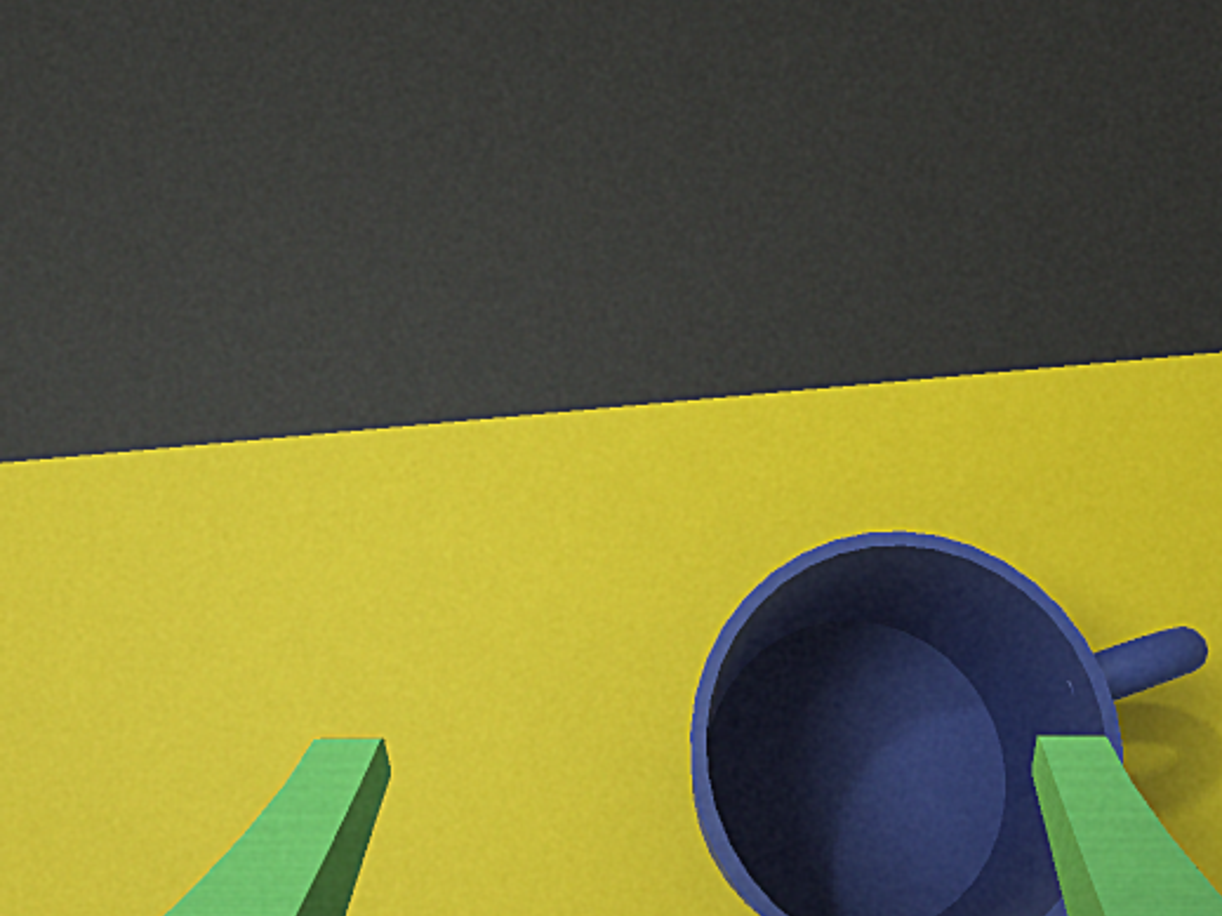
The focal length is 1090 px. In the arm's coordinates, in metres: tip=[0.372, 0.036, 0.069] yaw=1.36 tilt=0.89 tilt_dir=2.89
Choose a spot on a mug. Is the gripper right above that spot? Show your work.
Mug: pixel (902, 749)
Where the gripper would land if lowered straight down: (704, 801)
Error right in the picture ≈ 0.051 m
Error up in the picture ≈ 0.016 m
Picture right, in the arm's axes = (cos(yaw), sin(yaw)) = (cos(1.36), sin(1.36)) = (0.209, 0.978)
Picture up, in the arm's axes = (-sin(yaw), cos(yaw)) = (-0.978, 0.209)
Move = error right * picture right + error up * picture up = 0.051 * (0.209, 0.978) + 0.016 * (-0.978, 0.209) = (-0.005, 0.053) m
Goal = tip + move = (0.372, 0.036) + (-0.005, 0.053) = (0.367, 0.089) m
Distance to move = sqrt((-0.005)^2 + 0.053^2) = 0.053 m
Lined up (within 0.02 m)? 0.053 >= 0.02, so no
